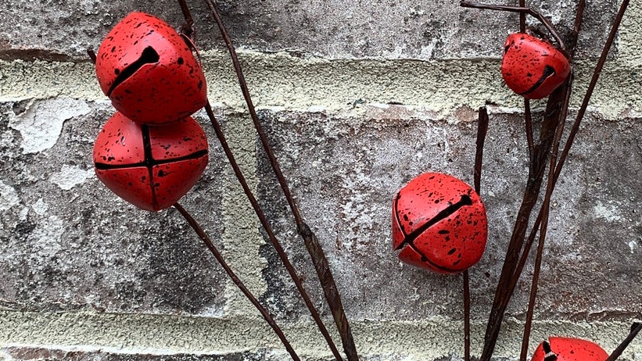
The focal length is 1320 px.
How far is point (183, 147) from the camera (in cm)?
35.4
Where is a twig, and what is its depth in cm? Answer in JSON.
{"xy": [300, 222], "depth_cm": 38.8}
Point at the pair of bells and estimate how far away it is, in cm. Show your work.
Pixel: (149, 113)
Endpoints: (146, 14), (154, 211)
Span in pixels = √((154 − 146)² + (211 − 14)²) = 197 px
True span ≈ 5.2 cm
Depth = focal length × true span ÷ span in pixels = 1320 × 5.2 ÷ 197 = 34.8 cm
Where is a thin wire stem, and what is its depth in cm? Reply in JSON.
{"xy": [281, 337], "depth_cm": 39.4}
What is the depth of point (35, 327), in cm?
42.4
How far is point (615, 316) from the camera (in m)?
0.407
